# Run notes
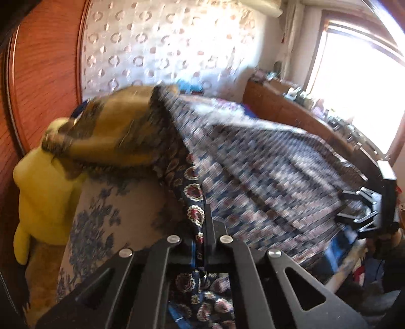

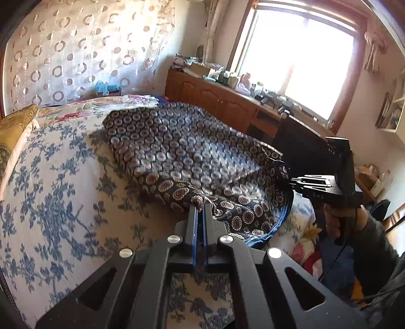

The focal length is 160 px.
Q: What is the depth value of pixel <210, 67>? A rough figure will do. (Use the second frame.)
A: Around 5 ft
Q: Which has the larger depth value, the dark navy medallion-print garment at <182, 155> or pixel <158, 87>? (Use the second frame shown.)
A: Pixel <158, 87>
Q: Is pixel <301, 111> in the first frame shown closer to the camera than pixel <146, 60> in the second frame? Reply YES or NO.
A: YES
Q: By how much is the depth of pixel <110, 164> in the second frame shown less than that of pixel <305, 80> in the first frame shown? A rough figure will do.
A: 4 ft
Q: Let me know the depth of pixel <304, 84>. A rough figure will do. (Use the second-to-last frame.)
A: Around 5 ft
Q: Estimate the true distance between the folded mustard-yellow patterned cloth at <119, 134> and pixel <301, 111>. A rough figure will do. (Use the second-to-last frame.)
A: Around 6 ft
